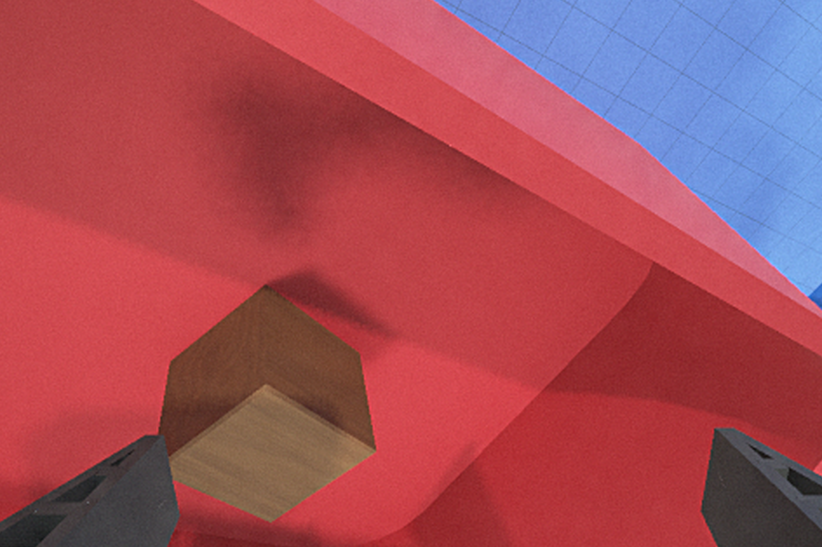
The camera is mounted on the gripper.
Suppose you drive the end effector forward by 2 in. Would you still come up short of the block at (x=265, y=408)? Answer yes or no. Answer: no
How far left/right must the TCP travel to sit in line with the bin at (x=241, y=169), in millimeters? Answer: left: 50
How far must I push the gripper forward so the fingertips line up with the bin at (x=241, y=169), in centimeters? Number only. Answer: 6.5
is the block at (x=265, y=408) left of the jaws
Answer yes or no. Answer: yes
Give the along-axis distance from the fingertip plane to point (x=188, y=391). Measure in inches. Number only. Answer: 2.2
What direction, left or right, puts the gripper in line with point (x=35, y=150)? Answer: left
